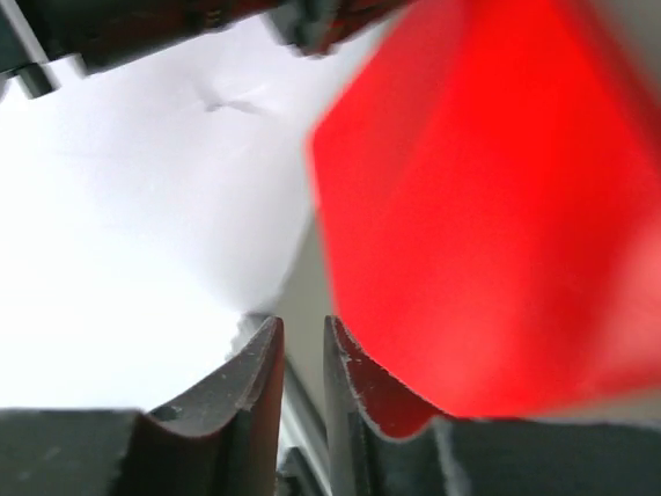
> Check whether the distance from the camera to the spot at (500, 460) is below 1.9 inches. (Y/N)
Y
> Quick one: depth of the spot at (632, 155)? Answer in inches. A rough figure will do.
Looks like 7 inches.
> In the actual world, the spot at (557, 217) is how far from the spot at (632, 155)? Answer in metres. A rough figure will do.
roughly 0.03 metres
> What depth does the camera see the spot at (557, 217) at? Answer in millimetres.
Approximately 189 millimetres.
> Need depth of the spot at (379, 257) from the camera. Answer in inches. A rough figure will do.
Estimated at 11 inches.
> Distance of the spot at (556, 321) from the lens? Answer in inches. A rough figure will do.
Looks like 7 inches.
